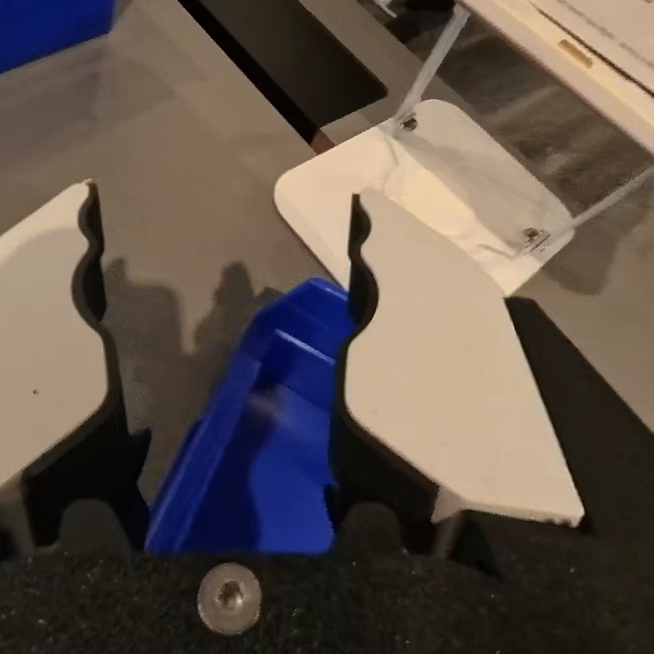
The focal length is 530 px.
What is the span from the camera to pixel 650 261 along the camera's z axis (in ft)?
5.33

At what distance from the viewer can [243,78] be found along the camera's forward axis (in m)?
0.41

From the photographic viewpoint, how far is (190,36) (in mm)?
412

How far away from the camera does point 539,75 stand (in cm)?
182.7

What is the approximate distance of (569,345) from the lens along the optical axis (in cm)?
9.0

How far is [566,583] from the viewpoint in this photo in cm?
6.4

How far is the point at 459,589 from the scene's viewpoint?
0.06 m

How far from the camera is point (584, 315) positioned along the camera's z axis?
0.45m

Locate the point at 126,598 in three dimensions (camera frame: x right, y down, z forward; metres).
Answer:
(-0.019, 0.024, 0.051)

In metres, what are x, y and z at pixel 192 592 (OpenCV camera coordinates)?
(-0.013, 0.023, 0.053)

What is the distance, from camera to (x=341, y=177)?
407 mm
